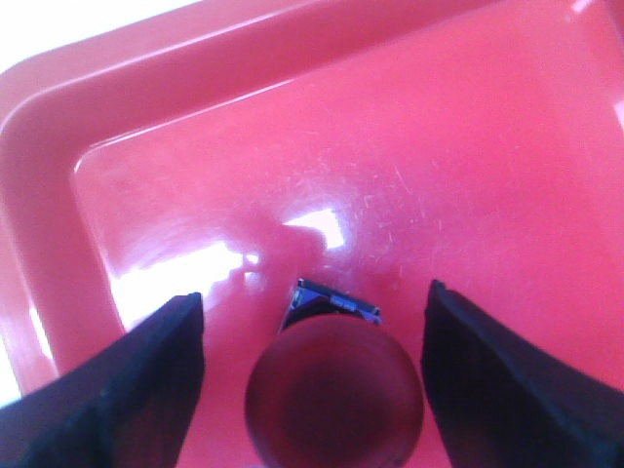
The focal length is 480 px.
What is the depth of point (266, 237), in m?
0.179
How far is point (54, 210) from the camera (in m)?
0.165
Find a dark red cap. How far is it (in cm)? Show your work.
Location: (333, 392)
Endpoints: (247, 391), (421, 391)
Size in pixels = 421 - 247 = 174 px
True size ≈ 3.8 cm
Distance from the camera = focal length × true size / size in pixels = 480 × 3.8 / 174 = 10.5 cm
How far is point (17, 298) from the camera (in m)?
0.146
